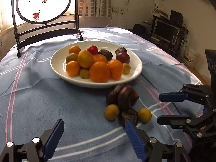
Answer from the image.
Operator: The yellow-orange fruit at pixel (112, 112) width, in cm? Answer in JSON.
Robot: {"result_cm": 2.4}
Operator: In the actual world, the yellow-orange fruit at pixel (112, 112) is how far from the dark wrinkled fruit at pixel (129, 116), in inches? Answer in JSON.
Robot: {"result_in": 1.2}
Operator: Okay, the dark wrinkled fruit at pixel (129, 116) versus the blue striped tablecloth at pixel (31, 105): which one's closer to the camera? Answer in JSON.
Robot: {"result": "dark wrinkled fruit"}
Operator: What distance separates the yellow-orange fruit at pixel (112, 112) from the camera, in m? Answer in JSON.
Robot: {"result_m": 0.156}
